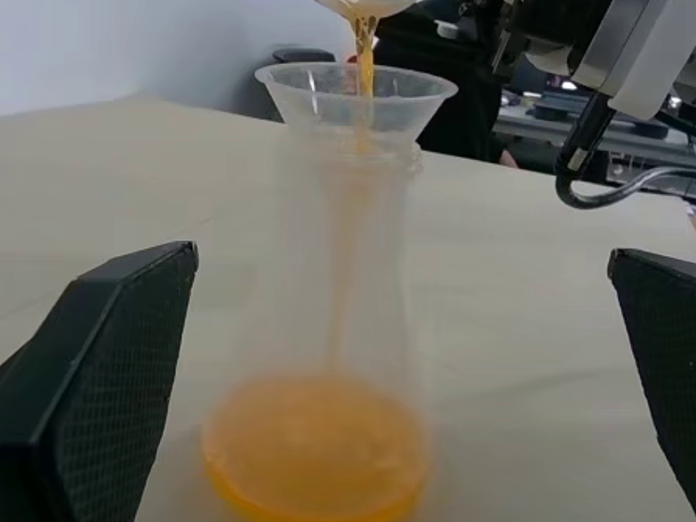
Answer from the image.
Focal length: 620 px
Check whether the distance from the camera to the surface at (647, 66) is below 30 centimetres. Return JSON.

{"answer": true}

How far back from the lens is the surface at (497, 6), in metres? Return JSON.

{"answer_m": 0.212}

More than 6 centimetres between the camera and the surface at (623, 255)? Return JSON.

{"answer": true}

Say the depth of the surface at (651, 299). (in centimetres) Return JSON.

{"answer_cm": 8.8}

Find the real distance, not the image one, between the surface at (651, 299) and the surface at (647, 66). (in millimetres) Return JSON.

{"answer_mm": 139}

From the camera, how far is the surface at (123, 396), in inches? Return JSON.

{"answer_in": 2.8}

